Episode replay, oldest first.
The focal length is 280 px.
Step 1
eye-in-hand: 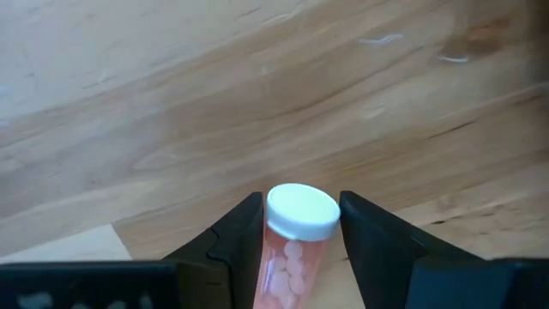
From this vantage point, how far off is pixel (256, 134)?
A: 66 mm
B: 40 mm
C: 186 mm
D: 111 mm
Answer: D
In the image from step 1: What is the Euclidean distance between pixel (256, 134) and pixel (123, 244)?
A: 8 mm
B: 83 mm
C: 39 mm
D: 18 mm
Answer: B
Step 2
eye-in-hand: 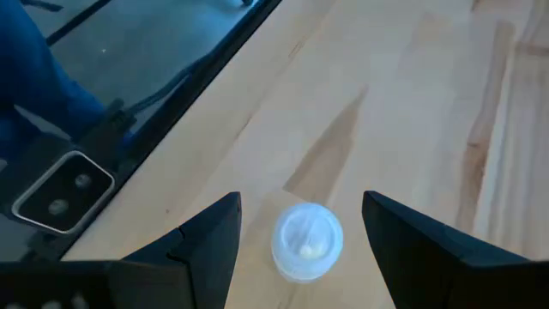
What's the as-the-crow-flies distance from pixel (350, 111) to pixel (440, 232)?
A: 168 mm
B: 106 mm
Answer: A
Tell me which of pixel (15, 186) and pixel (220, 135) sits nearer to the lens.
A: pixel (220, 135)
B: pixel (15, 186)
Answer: B
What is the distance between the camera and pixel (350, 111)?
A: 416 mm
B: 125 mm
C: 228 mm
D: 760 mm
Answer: C
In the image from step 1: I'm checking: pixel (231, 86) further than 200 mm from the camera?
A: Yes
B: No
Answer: B
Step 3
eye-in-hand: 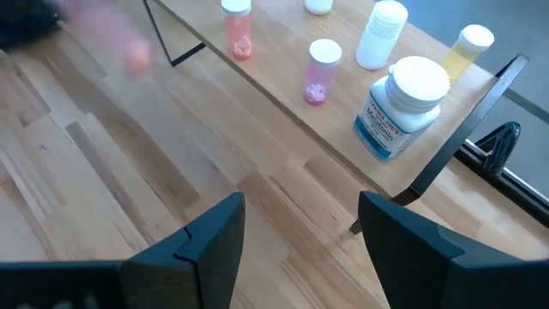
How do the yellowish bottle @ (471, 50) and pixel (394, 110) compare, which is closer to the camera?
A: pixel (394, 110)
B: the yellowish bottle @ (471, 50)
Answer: A
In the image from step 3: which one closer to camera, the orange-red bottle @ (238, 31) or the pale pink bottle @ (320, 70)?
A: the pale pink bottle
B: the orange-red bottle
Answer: A
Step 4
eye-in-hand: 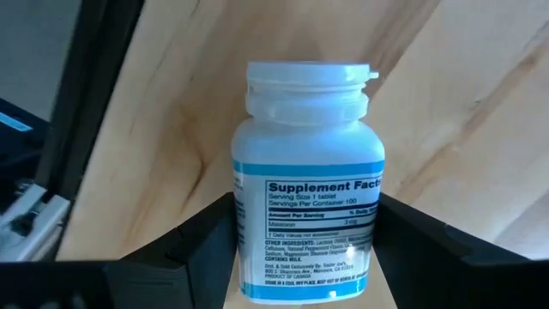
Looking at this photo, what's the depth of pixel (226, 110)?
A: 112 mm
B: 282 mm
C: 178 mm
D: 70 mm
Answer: A
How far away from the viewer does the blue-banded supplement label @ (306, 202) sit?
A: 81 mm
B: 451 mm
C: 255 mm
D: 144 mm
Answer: A
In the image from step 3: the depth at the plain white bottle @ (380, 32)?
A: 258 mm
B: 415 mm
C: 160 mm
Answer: A
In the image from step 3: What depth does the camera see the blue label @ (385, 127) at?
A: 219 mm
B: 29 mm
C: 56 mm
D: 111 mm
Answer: A
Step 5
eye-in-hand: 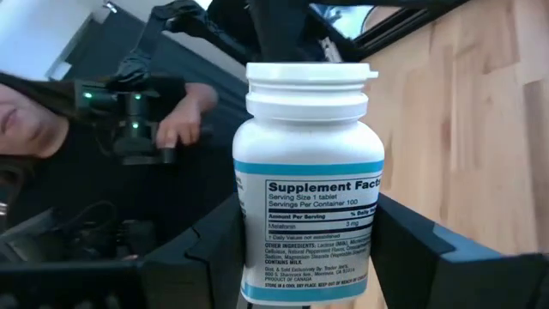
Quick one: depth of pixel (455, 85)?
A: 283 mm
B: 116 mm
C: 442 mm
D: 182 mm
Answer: C
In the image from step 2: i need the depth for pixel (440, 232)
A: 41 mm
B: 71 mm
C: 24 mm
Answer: B
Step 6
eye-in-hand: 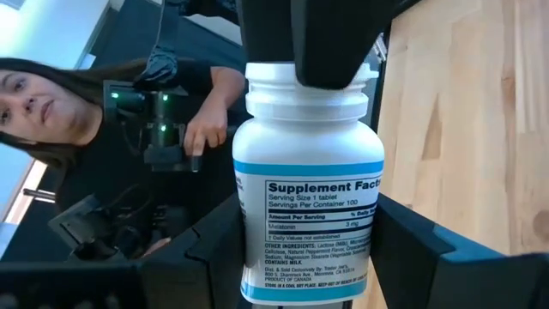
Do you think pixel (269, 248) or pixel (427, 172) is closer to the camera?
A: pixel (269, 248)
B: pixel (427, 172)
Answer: A
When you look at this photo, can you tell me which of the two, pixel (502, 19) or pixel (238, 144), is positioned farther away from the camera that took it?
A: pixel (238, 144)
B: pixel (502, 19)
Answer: B
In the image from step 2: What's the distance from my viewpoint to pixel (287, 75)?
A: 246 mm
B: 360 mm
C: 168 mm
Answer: A
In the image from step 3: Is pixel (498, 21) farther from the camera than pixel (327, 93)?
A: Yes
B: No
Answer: A
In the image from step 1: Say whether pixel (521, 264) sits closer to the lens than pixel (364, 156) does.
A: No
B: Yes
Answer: B
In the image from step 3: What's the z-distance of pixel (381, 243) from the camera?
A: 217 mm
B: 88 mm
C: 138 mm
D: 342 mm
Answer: B
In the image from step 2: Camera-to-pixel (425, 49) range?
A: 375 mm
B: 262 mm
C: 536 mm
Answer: B
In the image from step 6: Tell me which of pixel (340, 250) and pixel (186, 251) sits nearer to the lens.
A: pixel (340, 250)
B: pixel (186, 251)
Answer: B
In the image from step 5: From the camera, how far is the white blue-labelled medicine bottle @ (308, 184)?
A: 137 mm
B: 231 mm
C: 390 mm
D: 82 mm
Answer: D
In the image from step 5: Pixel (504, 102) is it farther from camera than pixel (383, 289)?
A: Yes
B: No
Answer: A
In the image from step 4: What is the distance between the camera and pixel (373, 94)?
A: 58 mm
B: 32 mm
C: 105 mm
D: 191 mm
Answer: C
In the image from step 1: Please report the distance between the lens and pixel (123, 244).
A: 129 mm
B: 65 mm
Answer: A
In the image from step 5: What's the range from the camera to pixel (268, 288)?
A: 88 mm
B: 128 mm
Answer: A
